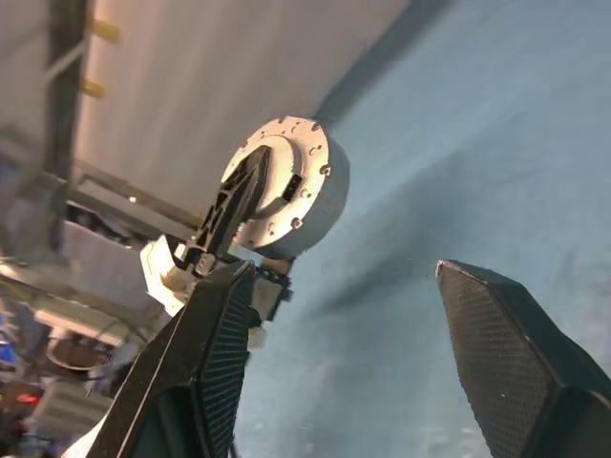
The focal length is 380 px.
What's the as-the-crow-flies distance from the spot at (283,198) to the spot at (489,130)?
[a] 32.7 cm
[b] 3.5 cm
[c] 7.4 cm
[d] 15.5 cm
[d]

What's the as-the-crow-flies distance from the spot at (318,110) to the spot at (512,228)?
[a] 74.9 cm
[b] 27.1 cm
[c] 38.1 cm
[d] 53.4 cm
[d]

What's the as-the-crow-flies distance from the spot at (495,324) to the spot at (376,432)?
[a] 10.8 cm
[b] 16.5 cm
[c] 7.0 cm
[b]

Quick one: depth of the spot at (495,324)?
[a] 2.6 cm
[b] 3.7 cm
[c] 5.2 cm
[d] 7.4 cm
[d]

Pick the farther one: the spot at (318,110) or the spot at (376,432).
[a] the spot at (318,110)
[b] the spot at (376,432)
[a]

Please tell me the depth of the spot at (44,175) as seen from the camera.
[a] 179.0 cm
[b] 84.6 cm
[b]

